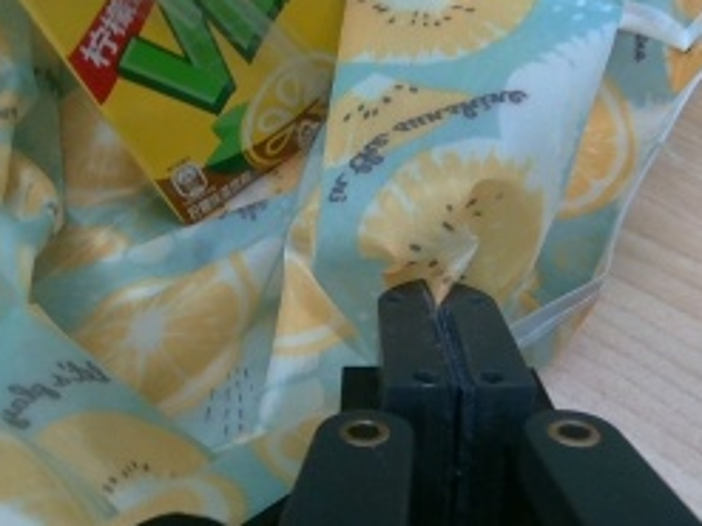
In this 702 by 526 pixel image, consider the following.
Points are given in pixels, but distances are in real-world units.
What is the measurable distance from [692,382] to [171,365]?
0.129 meters

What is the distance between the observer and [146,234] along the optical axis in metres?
0.175

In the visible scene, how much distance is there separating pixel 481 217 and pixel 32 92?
14.8 cm

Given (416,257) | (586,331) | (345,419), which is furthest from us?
(586,331)

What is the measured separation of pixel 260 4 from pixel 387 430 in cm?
11.1

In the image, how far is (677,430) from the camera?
0.462 ft

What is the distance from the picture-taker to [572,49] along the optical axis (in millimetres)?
120

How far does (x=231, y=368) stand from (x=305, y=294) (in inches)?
2.18

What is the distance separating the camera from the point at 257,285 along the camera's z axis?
16.4 centimetres

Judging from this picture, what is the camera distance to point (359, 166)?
4.05 inches

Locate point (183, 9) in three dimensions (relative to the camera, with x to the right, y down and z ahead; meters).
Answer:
(-0.036, -0.054, 0.137)

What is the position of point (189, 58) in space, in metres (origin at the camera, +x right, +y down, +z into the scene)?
(-0.037, -0.046, 0.144)

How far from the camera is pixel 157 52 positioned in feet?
0.457

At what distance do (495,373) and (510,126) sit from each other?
0.058 meters

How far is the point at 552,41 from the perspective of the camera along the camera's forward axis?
0.396 ft

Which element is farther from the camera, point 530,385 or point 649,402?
point 649,402

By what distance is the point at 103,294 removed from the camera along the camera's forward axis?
0.167 metres

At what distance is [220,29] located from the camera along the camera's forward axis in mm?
144

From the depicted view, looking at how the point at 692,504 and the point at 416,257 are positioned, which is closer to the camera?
the point at 416,257

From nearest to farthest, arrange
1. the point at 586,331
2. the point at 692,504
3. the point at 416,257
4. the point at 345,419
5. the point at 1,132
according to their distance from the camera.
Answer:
the point at 345,419
the point at 416,257
the point at 692,504
the point at 586,331
the point at 1,132

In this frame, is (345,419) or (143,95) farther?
(143,95)

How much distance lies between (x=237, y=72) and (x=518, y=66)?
0.068 metres

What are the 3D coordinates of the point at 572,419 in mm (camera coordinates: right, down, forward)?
(26, 18, 71)
